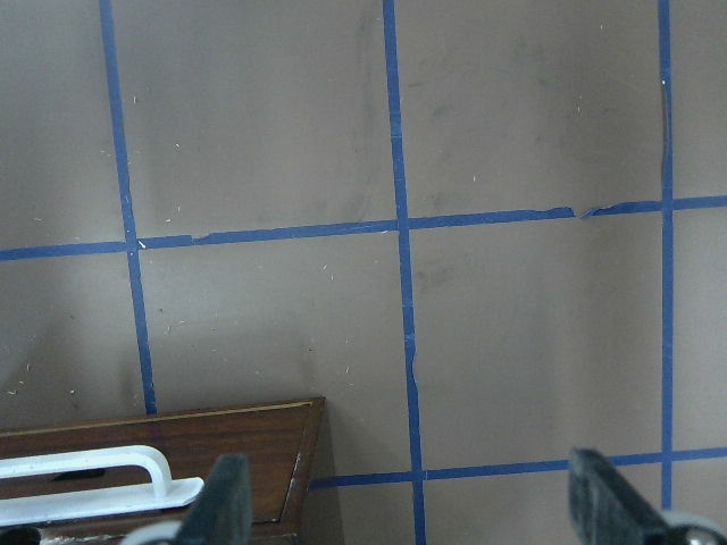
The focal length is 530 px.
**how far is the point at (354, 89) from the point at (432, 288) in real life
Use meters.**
They're about 0.189 m apart.

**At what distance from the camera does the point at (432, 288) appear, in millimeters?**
Around 480 mm.

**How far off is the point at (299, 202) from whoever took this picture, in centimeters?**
The point at (299, 202) sits about 47.0 cm away.

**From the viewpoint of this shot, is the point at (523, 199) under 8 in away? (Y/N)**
N

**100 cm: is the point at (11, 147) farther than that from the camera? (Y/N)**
N

